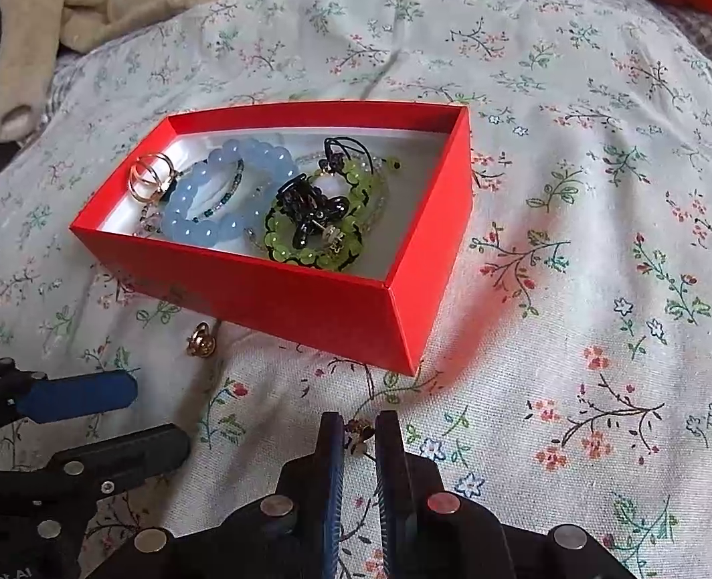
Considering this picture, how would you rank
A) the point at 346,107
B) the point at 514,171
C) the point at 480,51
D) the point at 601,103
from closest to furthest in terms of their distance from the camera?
the point at 346,107 → the point at 514,171 → the point at 601,103 → the point at 480,51

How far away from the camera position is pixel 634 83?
10.37 inches

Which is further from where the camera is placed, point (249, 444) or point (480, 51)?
point (480, 51)

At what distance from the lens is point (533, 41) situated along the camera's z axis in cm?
30.0

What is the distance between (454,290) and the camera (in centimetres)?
17.3

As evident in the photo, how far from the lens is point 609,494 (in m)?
0.110

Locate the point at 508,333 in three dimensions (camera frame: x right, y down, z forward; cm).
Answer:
(5.9, 1.6, 15.1)

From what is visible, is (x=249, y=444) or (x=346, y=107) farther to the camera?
(x=346, y=107)

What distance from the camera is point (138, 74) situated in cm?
46.5

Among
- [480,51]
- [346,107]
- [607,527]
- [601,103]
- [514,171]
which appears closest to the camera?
[607,527]

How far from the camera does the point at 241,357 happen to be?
16.3cm

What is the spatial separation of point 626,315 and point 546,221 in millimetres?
59

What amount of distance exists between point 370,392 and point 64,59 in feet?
3.487

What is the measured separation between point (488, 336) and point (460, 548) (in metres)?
0.102

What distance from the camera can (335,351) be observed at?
157 millimetres

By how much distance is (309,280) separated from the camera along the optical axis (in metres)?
0.117

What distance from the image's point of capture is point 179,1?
0.425 meters

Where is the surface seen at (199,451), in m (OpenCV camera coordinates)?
(-0.061, 0.061, 0.141)

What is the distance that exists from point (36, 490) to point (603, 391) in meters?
0.194

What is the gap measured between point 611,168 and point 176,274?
233mm

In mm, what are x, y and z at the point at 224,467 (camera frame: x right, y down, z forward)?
(-50, 66, 138)

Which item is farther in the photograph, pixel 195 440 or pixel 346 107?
pixel 346 107

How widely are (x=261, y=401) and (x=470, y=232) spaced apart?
12.0 cm
